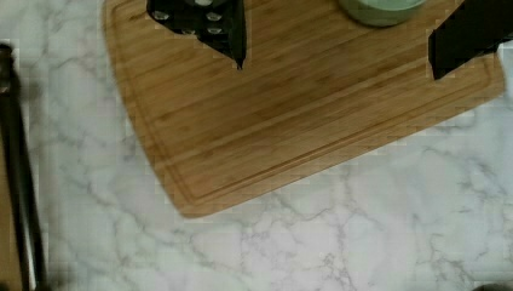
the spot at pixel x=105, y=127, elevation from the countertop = 0.0 cm
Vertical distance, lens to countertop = 43.6 cm
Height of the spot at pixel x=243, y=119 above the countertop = 1.6 cm
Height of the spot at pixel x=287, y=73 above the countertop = 1.5 cm
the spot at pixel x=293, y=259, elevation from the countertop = 0.0 cm
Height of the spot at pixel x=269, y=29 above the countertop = 1.5 cm
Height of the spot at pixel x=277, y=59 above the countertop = 1.5 cm
